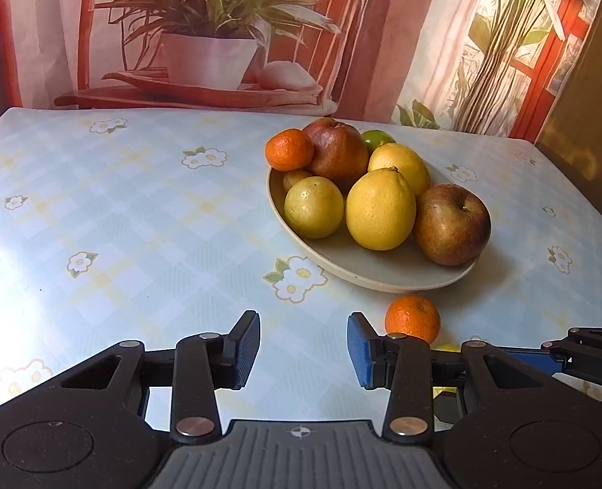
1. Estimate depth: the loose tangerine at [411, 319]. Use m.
0.202 m
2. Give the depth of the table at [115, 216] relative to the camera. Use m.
0.249 m
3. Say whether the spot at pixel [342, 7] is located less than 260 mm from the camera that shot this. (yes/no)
no
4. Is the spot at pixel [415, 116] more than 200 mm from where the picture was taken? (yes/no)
yes
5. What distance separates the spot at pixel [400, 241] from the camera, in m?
0.245 m
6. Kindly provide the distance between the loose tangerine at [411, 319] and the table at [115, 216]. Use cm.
22.1 cm
